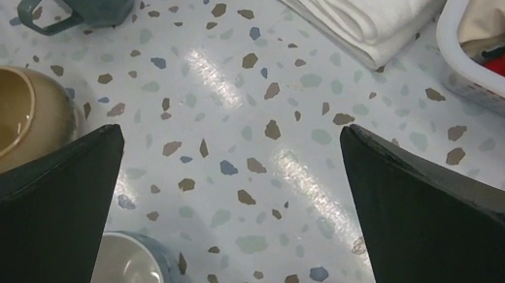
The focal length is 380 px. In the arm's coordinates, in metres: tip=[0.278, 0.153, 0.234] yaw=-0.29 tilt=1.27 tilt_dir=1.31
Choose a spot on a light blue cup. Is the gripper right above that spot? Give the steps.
Light blue cup: at (135, 276)
Spot straight below the gripper: (254, 198)
Error right in the image ~ -0.103 m
Error up in the image ~ -0.067 m
Image right, in the arm's axes = (cos(yaw), sin(yaw)) = (cos(-0.29), sin(-0.29)) = (0.958, -0.286)
Image up, in the arm's axes = (-sin(yaw), cos(yaw)) = (0.286, 0.958)
Move = error right * image right + error up * image up = -0.103 * (0.958, -0.286) + (-0.067) * (0.286, 0.958) = (-0.118, -0.035) m
Goal = tip + move = (0.278, 0.153) + (-0.118, -0.035) = (0.160, 0.118) m
Distance to move = sqrt((-0.118)**2 + (-0.035)**2) = 0.123 m
Lined up (within 0.02 m)? 0.123 >= 0.02, so no
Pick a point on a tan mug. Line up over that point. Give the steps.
Tan mug: at (8, 115)
Spot straight below the gripper: (254, 198)
Error right in the image ~ -0.237 m
Error up in the image ~ 0.075 m
Image right, in the arm's axes = (cos(yaw), sin(yaw)) = (cos(-0.29), sin(-0.29)) = (0.958, -0.286)
Image up, in the arm's axes = (-sin(yaw), cos(yaw)) = (0.286, 0.958)
Move = error right * image right + error up * image up = -0.237 * (0.958, -0.286) + 0.075 * (0.286, 0.958) = (-0.206, 0.140) m
Goal = tip + move = (0.278, 0.153) + (-0.206, 0.140) = (0.072, 0.293) m
Distance to move = sqrt((-0.206)**2 + 0.140**2) = 0.249 m
Lined up to begin with (within 0.02 m)? 0.249 >= 0.02, so no
